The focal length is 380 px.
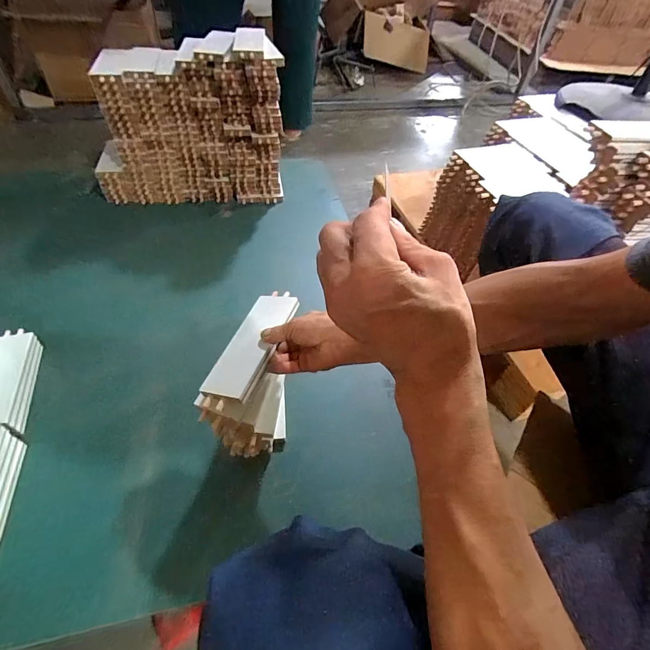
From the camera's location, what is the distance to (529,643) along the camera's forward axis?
0.16 metres

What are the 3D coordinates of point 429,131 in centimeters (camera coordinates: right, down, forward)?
(50.5, -93.7, 183.1)

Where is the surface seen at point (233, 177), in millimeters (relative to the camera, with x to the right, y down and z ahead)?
(-246, -397, 1018)

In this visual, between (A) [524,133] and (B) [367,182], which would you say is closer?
(A) [524,133]

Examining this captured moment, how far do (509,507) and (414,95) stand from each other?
7.738 feet

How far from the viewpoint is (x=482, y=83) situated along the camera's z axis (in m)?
2.20

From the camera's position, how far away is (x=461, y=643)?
17.5 cm

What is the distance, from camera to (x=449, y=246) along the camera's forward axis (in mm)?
911

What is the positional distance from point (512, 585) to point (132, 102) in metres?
1.05

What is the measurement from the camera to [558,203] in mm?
474

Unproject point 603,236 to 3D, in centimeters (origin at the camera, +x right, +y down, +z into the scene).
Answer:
(32.6, -10.3, 44.3)

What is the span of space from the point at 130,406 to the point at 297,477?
325mm

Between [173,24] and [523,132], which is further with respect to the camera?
[173,24]

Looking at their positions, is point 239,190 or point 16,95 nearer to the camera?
point 239,190

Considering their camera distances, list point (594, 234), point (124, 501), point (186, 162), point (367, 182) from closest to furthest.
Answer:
point (594, 234) < point (124, 501) < point (186, 162) < point (367, 182)

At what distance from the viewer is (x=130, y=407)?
2.193 ft

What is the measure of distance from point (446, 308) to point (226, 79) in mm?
851

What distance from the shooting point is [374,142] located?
168.9cm

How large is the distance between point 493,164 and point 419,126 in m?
1.07

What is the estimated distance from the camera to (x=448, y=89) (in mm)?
2211

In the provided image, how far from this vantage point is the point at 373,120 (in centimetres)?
180.0

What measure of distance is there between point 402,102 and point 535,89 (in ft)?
2.83

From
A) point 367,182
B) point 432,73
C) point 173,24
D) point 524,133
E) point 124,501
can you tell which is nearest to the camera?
point 124,501
